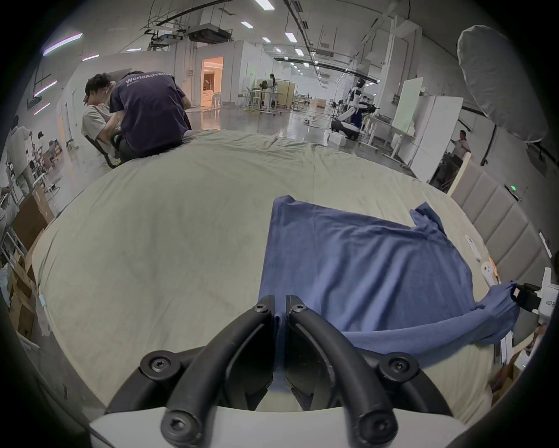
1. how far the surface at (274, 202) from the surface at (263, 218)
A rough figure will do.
About 53 millimetres
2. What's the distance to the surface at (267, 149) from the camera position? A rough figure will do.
About 665 millimetres
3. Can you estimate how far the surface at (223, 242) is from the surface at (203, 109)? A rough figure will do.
About 6573 millimetres
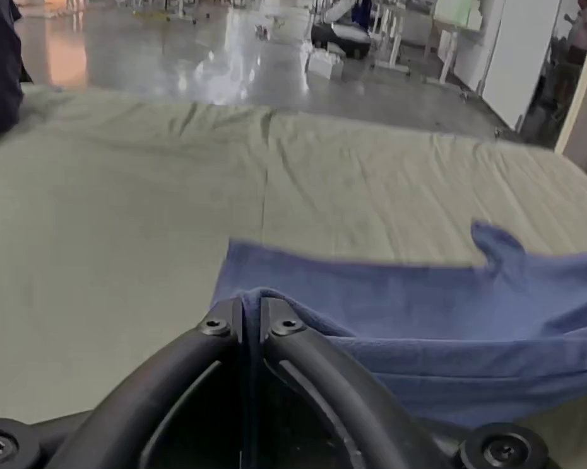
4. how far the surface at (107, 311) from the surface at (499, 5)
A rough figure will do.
About 3881 millimetres
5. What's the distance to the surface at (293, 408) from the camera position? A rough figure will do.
About 85 millimetres
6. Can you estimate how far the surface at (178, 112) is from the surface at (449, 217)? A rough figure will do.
About 696 millimetres
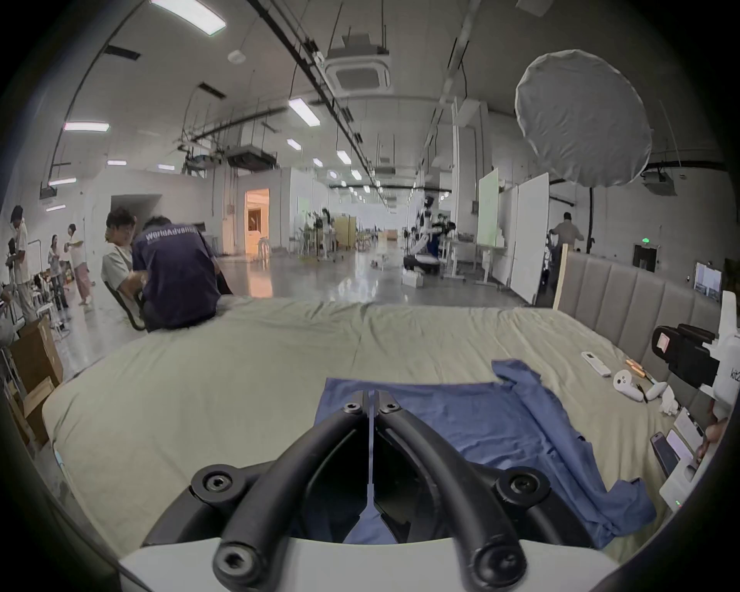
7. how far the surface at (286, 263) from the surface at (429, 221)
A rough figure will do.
About 3473 millimetres
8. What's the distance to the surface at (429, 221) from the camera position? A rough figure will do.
About 3812 millimetres
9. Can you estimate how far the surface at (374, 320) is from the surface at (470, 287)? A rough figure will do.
About 3028 millimetres
